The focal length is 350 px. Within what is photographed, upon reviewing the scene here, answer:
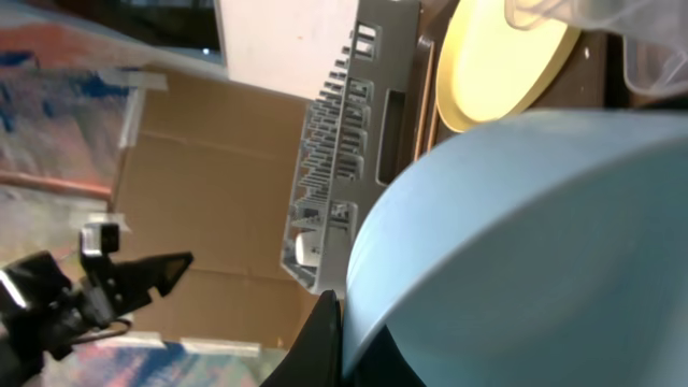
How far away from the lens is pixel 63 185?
104.4 cm

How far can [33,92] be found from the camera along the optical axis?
105.8 centimetres

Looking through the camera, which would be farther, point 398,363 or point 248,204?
point 248,204

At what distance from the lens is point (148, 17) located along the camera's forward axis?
101.4cm

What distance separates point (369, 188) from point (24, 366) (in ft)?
1.60

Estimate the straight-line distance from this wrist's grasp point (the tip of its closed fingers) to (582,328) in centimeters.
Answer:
10.0

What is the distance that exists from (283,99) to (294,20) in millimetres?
401

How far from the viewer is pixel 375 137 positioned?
0.51m

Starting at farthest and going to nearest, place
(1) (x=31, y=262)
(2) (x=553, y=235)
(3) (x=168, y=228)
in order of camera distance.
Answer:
(3) (x=168, y=228), (1) (x=31, y=262), (2) (x=553, y=235)

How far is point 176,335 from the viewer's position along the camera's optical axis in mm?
1026

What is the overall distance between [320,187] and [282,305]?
42.3 centimetres

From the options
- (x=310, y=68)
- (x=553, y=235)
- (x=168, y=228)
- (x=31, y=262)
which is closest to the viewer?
(x=553, y=235)

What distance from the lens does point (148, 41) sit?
1.12 m

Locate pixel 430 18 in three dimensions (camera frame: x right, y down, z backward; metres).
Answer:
(0.131, -0.252, -0.505)

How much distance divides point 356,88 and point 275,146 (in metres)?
0.66

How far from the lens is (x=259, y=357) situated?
3.632 feet

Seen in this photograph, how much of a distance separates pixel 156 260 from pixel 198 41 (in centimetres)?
80.8

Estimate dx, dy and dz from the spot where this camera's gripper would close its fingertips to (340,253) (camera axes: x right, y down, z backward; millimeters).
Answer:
(-1, 50, -387)

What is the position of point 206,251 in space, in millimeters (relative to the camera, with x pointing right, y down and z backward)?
(-410, 181, -1065)

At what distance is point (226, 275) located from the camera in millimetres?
1072

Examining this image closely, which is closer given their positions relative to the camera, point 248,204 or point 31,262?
point 31,262

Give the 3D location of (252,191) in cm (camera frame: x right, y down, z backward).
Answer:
(-28.2, 0.0, -111.2)

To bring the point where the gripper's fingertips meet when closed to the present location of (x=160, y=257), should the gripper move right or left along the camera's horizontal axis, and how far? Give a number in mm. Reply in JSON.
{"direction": "left", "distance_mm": 261}

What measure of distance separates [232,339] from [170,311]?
0.20 metres

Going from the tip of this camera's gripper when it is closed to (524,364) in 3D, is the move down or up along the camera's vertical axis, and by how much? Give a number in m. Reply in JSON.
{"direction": "down", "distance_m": 0.032}

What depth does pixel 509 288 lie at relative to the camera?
0.13 m

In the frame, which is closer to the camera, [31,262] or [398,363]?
[398,363]
